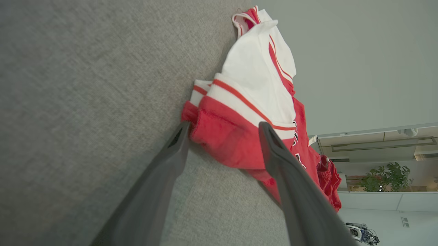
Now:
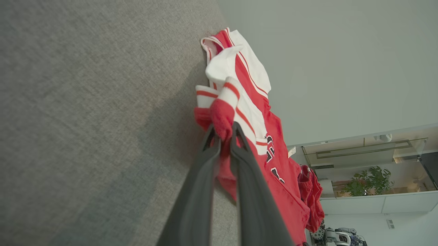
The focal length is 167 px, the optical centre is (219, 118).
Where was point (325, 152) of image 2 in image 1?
[341, 146]
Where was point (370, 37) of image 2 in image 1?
[403, 21]
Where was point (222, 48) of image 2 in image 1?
[253, 24]
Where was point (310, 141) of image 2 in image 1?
[328, 132]
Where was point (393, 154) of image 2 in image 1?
[414, 151]
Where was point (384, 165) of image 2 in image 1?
[403, 161]
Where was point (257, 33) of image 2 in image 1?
[280, 16]
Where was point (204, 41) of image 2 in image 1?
[236, 17]
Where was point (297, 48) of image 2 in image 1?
[322, 33]
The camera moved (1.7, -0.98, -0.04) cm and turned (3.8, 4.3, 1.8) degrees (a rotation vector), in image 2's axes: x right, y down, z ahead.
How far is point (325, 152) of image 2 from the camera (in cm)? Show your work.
In image 1: (341, 146)
Lens distortion: small
With the camera's turn undone = (341, 146) rotated by (-3.8, -4.3, -1.8) degrees = (325, 152)
Shift in x = 325 - 325 = 0 px, too small to triangulate
Estimated depth: about 372.9 cm
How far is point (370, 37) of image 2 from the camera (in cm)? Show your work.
In image 1: (403, 21)
Lens distortion: too large to triangulate
Estimated depth: about 53.6 cm
